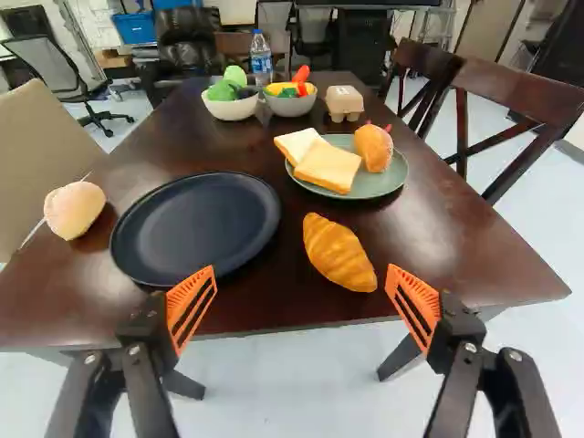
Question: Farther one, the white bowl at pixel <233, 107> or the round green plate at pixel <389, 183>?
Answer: white bowl

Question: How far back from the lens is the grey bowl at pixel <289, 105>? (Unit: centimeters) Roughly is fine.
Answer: 61

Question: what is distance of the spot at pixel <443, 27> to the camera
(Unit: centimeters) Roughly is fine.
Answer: 350

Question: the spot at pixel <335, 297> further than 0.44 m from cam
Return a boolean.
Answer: False

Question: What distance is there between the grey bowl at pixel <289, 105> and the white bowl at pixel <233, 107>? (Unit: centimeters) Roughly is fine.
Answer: 16

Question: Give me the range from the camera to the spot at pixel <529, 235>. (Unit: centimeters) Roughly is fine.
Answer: 127

